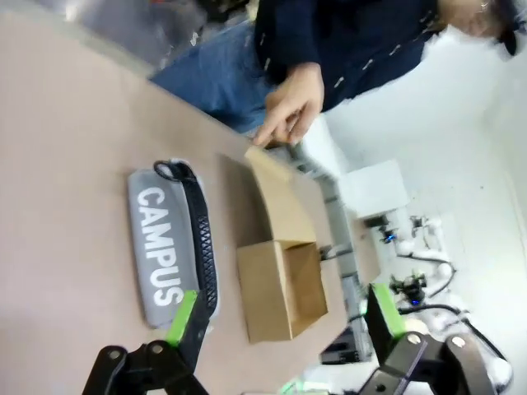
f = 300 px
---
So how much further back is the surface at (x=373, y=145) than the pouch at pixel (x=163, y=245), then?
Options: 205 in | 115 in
115 in
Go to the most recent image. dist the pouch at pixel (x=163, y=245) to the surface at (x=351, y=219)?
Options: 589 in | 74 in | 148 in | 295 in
74 in
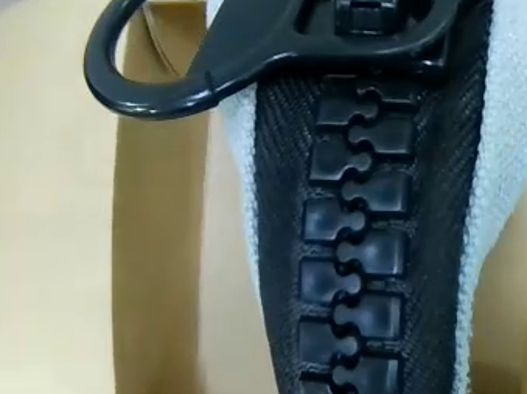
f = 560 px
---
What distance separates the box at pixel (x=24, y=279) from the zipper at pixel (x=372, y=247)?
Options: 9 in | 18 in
9 in
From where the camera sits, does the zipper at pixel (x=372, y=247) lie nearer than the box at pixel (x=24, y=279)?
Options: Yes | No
Yes
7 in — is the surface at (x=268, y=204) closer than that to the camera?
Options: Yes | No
Yes
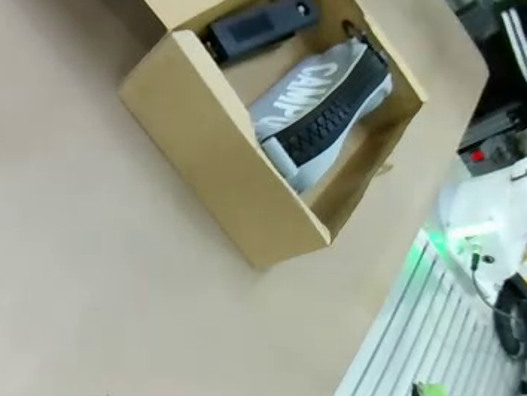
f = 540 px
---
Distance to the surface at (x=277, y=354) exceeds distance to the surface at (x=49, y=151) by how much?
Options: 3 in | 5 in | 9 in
3 in
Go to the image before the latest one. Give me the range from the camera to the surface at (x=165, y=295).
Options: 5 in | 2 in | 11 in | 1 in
11 in
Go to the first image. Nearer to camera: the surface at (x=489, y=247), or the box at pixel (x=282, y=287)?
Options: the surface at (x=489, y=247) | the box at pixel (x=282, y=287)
the box at pixel (x=282, y=287)
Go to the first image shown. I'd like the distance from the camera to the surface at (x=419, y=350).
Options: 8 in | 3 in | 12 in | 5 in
3 in
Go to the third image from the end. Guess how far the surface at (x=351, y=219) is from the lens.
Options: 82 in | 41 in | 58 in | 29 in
82 in
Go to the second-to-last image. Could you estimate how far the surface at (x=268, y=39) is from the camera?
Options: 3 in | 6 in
3 in
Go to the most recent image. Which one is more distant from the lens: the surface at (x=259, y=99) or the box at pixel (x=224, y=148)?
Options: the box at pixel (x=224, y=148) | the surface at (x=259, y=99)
the surface at (x=259, y=99)
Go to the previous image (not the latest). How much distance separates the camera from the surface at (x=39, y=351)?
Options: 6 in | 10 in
10 in
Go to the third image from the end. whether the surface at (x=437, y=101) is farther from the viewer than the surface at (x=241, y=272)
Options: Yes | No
Yes
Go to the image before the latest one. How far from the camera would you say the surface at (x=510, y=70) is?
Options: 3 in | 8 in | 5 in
3 in
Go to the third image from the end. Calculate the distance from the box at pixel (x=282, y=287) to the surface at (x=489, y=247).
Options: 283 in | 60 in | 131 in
131 in
